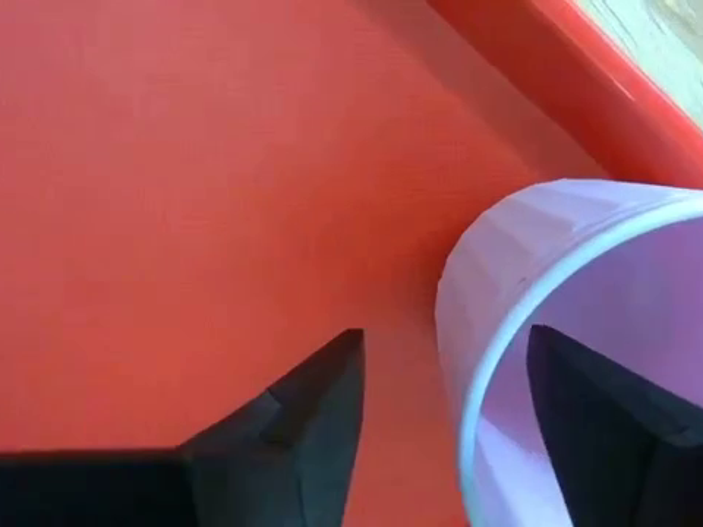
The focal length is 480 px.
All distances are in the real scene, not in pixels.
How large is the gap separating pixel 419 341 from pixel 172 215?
0.329 ft

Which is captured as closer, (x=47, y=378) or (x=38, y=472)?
(x=38, y=472)

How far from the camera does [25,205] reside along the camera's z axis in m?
0.180

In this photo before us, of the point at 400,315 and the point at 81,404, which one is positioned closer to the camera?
the point at 400,315

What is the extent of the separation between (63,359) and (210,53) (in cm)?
12.7

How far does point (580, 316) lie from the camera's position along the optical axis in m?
0.158

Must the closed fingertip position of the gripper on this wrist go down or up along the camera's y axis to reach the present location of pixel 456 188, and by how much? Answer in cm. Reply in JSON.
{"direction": "up", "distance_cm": 4.5}

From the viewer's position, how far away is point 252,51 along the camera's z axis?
6.33 inches

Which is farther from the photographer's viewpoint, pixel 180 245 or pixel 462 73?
pixel 180 245

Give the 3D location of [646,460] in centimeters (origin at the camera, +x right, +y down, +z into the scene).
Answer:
(3.8, 2.6, 5.8)

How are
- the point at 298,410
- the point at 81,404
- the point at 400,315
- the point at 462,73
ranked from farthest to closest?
the point at 81,404 → the point at 400,315 → the point at 462,73 → the point at 298,410

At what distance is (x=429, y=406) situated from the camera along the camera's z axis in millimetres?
183

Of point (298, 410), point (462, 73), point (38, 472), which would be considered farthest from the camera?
point (462, 73)

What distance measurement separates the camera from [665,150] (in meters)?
0.136

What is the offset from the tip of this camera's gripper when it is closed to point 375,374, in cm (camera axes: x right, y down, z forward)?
(-1.2, 2.4, 7.5)

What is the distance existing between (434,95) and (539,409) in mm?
108

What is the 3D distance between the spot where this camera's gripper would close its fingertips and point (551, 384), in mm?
27

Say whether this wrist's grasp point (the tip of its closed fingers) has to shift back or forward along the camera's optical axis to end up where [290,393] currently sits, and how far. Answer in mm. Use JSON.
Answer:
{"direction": "back", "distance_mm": 33}

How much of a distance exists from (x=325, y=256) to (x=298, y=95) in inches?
2.20

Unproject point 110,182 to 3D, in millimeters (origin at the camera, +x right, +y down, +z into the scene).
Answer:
(-84, -28, 175)

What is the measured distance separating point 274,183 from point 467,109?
0.234 feet

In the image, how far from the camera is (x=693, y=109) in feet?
0.502

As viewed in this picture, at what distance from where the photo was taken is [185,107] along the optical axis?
16.7cm

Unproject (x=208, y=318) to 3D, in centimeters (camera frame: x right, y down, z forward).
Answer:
(-5.3, 2.0, 18.4)

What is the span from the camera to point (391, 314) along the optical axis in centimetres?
17.6

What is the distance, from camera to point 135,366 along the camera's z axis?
0.191 metres

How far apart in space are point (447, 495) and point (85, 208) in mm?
176
